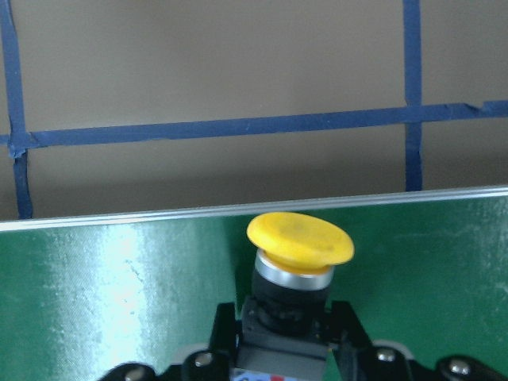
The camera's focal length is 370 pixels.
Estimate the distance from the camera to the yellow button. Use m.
0.138 m.
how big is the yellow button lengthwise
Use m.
0.042 m.
